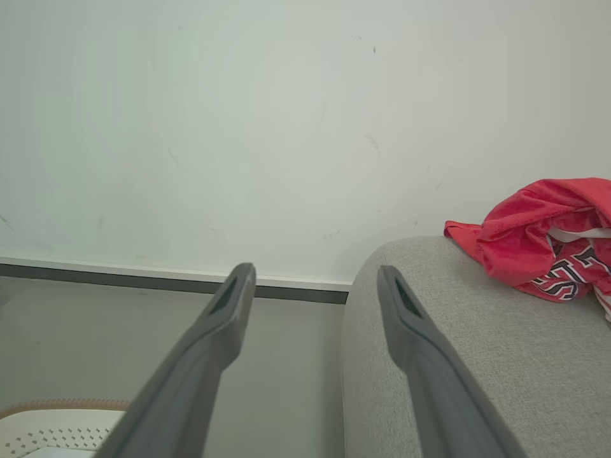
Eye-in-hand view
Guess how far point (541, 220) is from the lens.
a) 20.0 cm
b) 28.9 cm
b
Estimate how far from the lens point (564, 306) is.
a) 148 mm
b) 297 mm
b
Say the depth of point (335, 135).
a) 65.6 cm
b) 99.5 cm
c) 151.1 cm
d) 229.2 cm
a
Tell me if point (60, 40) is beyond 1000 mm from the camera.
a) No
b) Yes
a
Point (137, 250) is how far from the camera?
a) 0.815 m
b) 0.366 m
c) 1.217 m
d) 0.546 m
a
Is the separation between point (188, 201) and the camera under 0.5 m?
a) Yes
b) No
b
